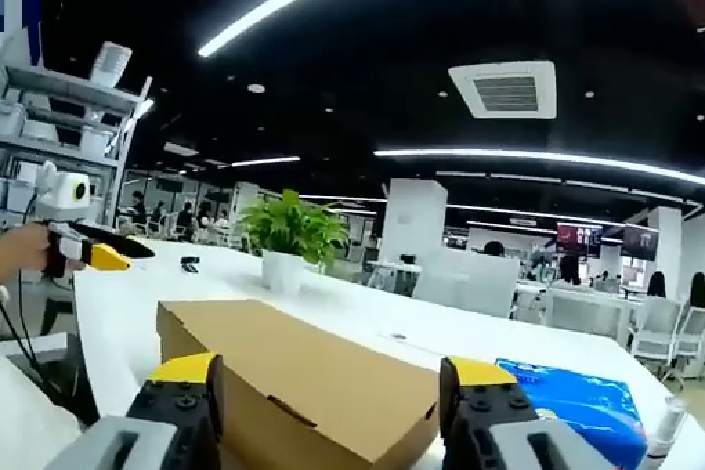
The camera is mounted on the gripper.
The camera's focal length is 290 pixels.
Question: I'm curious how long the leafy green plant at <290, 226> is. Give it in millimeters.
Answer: 373 millimeters

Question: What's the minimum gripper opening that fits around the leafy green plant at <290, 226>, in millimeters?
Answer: 172 millimeters

